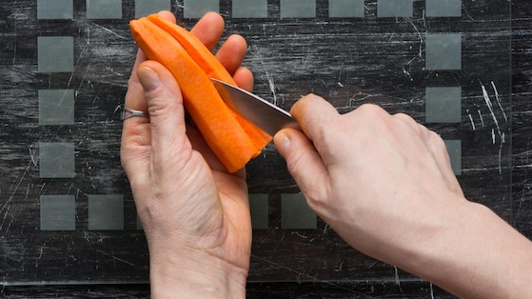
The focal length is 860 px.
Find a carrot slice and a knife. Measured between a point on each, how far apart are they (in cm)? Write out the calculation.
Carrot slice: pixel (201, 91), depth ≈ 62.5 cm
Knife: pixel (255, 108), depth ≈ 62.6 cm
Offset in the image plane ≈ 4.1 cm
Depth offset = 62.6 − 62.5 = 0.1 cm
Total distance = √(offset in the image plane² + depth offset²) = √(4.1² + 0.1²) = 4.1 cm
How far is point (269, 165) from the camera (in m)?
0.690
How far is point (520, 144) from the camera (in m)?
0.700
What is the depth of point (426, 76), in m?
0.692
